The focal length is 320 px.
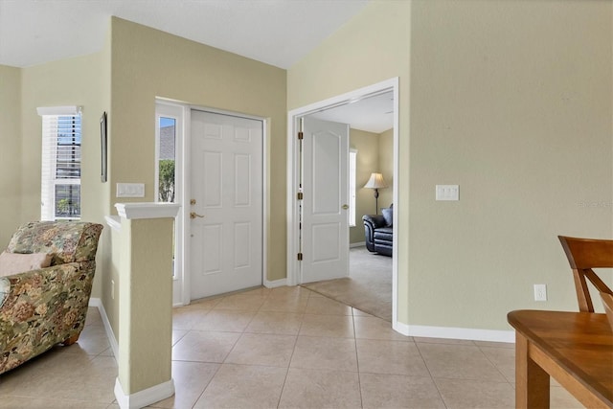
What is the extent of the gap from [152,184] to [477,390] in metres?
2.90

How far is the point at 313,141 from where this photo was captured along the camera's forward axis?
397 centimetres

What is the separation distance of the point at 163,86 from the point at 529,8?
305 cm

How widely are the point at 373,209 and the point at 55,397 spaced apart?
20.2ft

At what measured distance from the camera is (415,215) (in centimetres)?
252

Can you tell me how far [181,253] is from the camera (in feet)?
10.4

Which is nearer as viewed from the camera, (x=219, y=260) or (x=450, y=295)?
(x=450, y=295)

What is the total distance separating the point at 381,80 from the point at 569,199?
1688 mm

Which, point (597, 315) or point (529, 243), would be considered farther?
point (529, 243)

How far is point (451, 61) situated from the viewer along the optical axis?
2438mm

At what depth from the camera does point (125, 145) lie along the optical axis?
2736 mm

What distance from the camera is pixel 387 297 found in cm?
347

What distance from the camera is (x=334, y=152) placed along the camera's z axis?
165 inches

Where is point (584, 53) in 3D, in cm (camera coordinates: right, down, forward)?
(197, -107, 224)

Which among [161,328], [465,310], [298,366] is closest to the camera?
[161,328]

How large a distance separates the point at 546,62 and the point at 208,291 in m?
3.59

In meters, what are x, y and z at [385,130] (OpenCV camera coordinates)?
(1.76, -1.64, 7.04)

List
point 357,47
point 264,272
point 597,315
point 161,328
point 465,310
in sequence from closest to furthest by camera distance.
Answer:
point 597,315 → point 161,328 → point 465,310 → point 357,47 → point 264,272

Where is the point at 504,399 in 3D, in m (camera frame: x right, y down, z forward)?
(1.07, 1.06, 1.71)

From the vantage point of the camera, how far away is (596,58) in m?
2.23

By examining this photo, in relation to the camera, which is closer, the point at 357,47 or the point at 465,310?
the point at 465,310

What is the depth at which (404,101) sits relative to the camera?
255cm

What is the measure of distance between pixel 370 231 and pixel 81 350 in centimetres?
471
